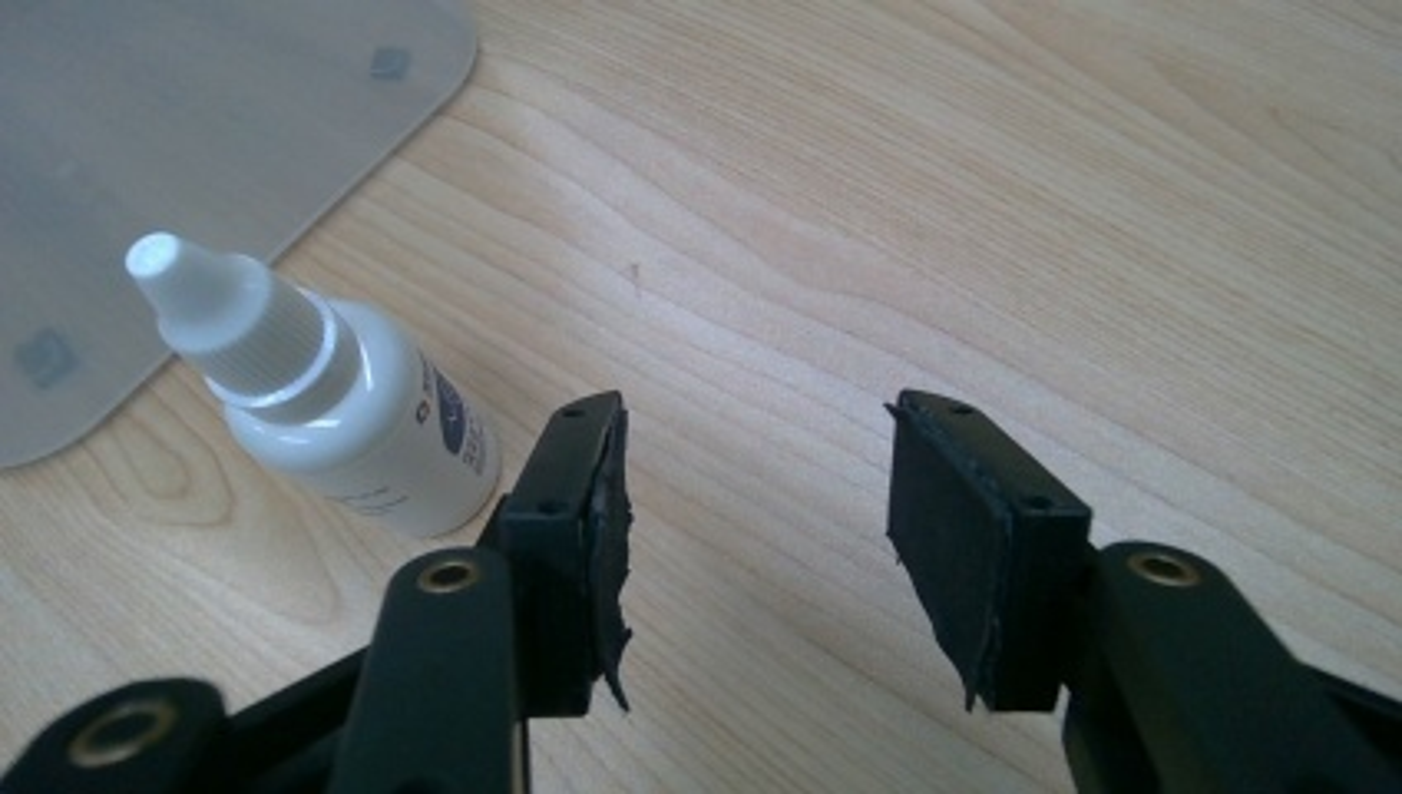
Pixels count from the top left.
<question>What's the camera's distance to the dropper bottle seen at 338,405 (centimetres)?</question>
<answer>10.9 cm</answer>
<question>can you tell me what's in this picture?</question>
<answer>a black two-fingered gripper is open above a light wood-grain surface, with a small white dropper bottle on the left and a translucent grey mat in the top left corner.</answer>
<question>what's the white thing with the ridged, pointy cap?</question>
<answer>a small plastic dropper bottle</answer>
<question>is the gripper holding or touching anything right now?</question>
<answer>it isn't holding anything, the jaws are open with nothing between them.</answer>
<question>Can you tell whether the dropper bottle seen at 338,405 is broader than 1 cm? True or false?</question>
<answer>True</answer>
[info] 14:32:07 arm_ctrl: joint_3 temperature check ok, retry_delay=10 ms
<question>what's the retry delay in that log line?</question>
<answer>the retry delay is 10 ms.</answer>
